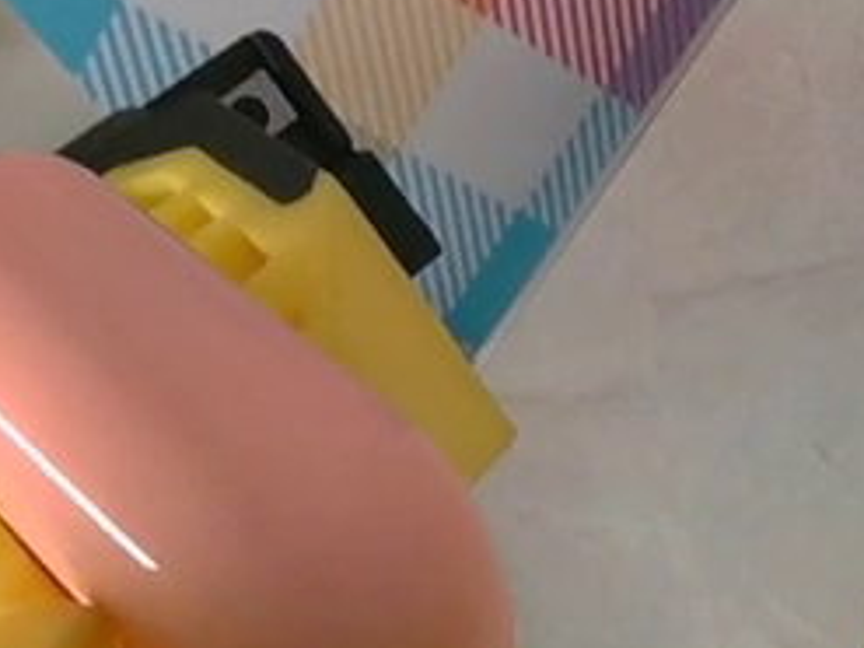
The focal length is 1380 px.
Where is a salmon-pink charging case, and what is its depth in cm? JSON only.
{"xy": [292, 558], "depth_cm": 8.2}
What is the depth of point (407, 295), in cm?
13.5
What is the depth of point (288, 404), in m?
0.088
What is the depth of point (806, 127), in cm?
61.7
